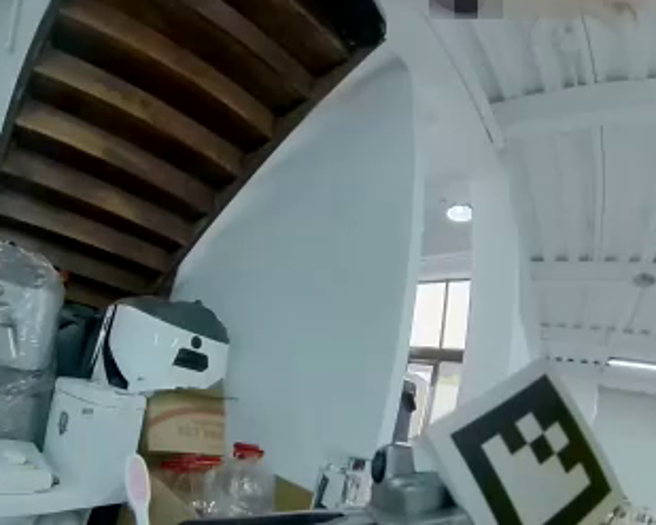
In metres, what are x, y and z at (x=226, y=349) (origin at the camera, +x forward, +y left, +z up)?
(1.361, 0.450, -0.380)

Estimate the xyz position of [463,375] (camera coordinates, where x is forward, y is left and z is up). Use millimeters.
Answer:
(1696, -757, -557)

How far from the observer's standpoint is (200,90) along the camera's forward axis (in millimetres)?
1501

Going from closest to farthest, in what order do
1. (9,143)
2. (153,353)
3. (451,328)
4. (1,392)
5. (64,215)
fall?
(1,392) → (153,353) → (9,143) → (64,215) → (451,328)

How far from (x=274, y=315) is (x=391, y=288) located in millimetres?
564

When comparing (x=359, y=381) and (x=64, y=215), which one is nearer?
(x=359, y=381)

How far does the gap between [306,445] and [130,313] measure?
2.902 feet

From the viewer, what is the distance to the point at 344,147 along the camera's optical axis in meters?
1.686

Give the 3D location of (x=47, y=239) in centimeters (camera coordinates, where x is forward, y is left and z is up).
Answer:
(159.0, 170.0, 28.1)

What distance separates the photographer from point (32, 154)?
1.319 metres

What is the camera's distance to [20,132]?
1.194 metres

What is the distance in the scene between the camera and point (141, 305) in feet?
3.762

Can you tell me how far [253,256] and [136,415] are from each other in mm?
1168

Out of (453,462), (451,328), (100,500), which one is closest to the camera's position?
(453,462)

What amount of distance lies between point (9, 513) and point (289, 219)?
64.97 inches

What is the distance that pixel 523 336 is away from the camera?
3.129 meters

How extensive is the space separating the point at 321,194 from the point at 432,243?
545.3 centimetres

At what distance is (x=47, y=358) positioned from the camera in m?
0.827

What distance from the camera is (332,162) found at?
1.701m

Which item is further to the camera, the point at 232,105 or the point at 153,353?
the point at 232,105

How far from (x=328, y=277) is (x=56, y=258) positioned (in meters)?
1.708

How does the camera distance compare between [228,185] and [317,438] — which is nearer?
[317,438]

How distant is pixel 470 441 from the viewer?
0.379 ft
